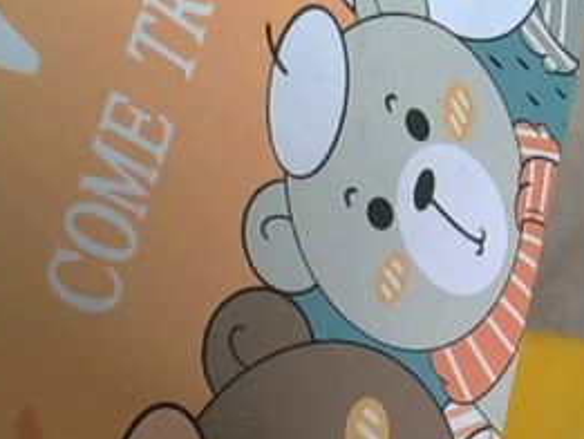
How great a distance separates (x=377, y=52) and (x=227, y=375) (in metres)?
0.045

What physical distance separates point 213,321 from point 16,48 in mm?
32

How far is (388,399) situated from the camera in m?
0.110

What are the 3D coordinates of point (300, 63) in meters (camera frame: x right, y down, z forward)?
(0.001, -0.017, 0.105)

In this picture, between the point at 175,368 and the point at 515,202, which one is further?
the point at 515,202

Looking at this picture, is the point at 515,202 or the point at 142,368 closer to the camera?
the point at 142,368

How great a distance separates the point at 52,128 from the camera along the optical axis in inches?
3.35

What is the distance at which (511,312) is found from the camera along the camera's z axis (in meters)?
0.127

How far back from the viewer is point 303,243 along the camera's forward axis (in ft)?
0.338

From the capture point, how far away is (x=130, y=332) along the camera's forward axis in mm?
88

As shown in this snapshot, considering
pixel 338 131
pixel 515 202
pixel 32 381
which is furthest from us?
pixel 515 202

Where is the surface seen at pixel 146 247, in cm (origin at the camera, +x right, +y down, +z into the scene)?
(-1.4, 0.3, 9.0)

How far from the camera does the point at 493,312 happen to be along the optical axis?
125 millimetres

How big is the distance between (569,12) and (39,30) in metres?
0.089

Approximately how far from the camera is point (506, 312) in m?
0.127

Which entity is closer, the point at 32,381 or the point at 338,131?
the point at 32,381

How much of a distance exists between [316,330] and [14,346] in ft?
0.116

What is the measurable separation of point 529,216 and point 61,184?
0.073 m

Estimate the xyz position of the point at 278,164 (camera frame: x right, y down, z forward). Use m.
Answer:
(-0.001, -0.006, 0.101)

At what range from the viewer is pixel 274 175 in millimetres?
101

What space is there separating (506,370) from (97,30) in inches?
2.88

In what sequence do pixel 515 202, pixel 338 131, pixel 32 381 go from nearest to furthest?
pixel 32 381 → pixel 338 131 → pixel 515 202

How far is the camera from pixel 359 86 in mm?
111
